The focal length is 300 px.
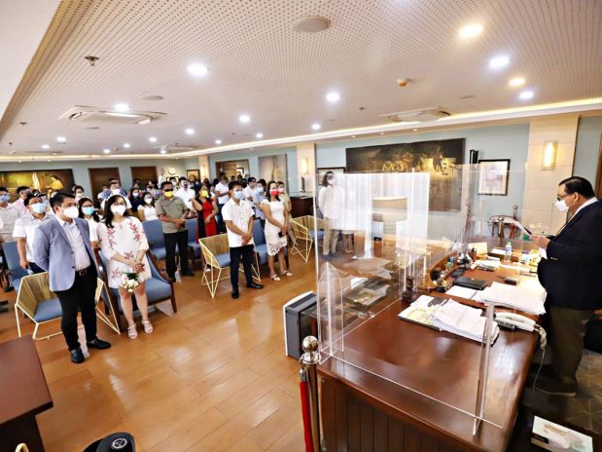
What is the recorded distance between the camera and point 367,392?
1.30 metres

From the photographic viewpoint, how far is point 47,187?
39.2 feet

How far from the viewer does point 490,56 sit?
252 centimetres

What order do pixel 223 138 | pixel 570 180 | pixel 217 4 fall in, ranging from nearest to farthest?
pixel 217 4 < pixel 570 180 < pixel 223 138

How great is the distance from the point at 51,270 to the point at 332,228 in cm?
249

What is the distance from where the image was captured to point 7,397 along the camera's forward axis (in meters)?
1.58

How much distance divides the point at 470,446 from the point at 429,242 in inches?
71.6

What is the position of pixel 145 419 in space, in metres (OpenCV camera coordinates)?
(-1.12, 1.39, 2.19)

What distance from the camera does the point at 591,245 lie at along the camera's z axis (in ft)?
6.17

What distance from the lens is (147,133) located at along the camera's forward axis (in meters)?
6.57

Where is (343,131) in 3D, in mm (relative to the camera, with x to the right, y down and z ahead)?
(1028, -2259, 7152)

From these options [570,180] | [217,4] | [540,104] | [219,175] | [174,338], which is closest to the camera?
[217,4]

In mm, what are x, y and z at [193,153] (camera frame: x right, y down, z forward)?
(-4348, -2923, 12248)

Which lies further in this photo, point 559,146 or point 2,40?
point 559,146

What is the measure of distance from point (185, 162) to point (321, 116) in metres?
11.7

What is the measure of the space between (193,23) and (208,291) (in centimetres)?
345

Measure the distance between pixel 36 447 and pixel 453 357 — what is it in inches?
89.5

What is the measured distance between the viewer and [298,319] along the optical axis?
2.62m

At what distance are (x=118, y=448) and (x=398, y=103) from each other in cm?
454

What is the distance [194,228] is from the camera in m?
5.33

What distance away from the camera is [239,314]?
12.2 feet

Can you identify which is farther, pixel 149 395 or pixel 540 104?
pixel 540 104

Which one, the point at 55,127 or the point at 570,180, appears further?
the point at 55,127
